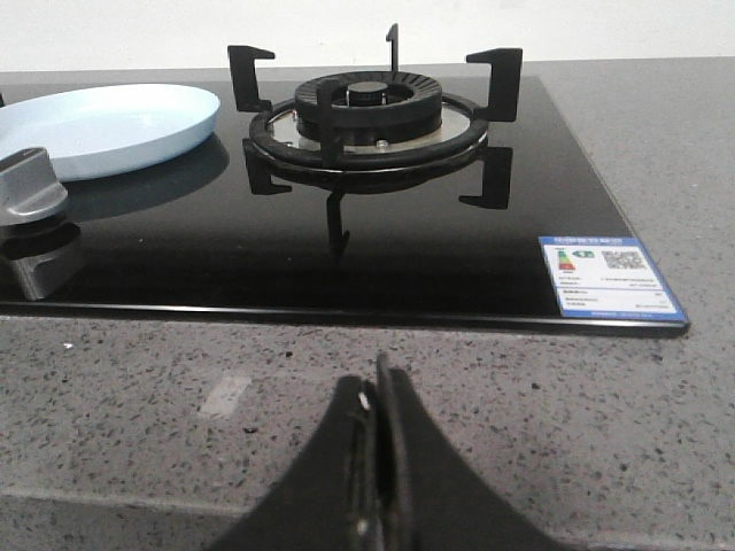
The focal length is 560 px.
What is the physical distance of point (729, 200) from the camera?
1.046 feet

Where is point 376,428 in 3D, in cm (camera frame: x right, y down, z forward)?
(0.2, 2.7, 9.3)

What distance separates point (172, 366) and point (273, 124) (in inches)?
10.07

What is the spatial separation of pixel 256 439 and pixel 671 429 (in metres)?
0.133

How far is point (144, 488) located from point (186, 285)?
10.1 cm

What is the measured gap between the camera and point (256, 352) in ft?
0.729

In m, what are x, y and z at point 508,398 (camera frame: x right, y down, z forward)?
(0.050, 0.047, 0.196)

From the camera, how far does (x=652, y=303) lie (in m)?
0.225

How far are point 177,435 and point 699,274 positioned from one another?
0.229 m

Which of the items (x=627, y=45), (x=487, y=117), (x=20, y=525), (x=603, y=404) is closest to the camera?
(x=20, y=525)

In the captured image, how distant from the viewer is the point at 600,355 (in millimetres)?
213

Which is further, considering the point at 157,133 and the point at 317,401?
the point at 157,133

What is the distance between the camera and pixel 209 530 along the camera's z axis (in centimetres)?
15.9

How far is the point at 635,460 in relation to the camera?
0.564 feet

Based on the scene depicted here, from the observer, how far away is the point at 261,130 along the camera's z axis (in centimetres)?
40.9

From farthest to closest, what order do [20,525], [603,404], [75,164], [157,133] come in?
[157,133] > [75,164] > [603,404] > [20,525]

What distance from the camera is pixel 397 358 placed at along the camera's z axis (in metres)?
0.216

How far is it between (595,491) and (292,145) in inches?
11.66

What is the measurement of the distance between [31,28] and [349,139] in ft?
1.805

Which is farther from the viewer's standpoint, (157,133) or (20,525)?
(157,133)

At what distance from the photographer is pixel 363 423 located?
91 millimetres

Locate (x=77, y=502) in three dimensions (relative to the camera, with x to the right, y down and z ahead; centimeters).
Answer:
(-8.5, 7.1, 16.9)

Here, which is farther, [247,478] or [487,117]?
[487,117]
